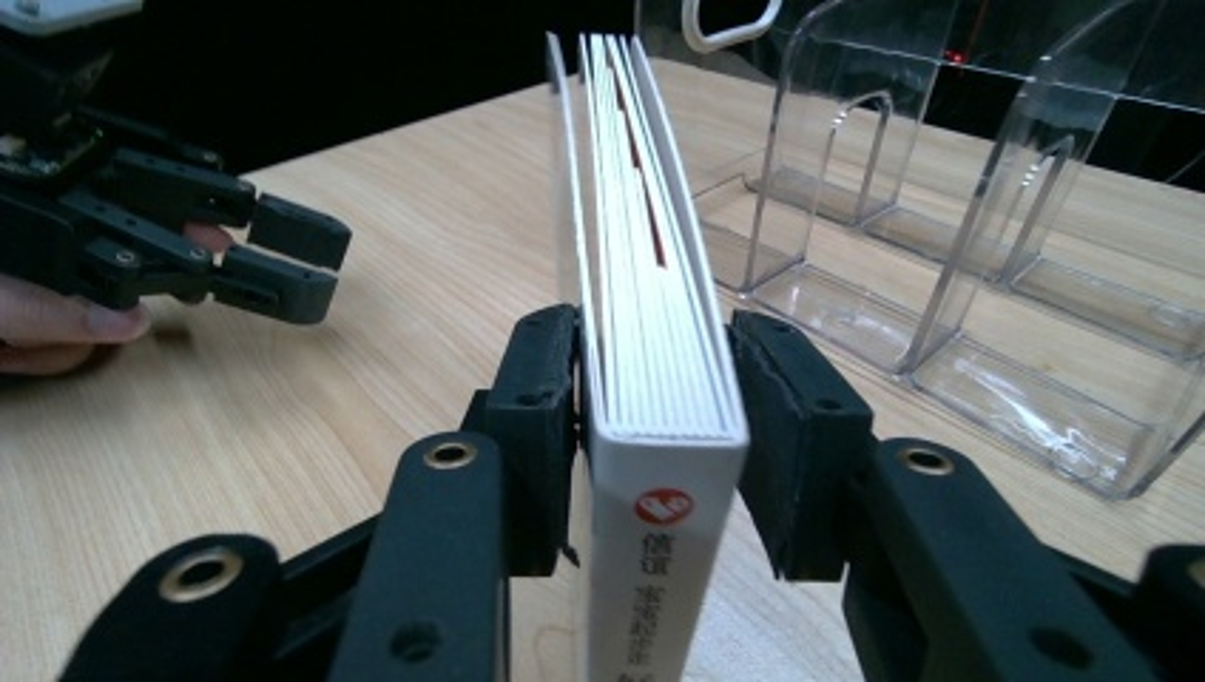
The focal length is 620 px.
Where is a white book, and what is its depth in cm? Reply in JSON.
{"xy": [666, 433], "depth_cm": 8.0}
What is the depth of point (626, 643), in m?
0.10
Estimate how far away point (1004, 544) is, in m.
0.06
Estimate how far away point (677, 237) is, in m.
0.11
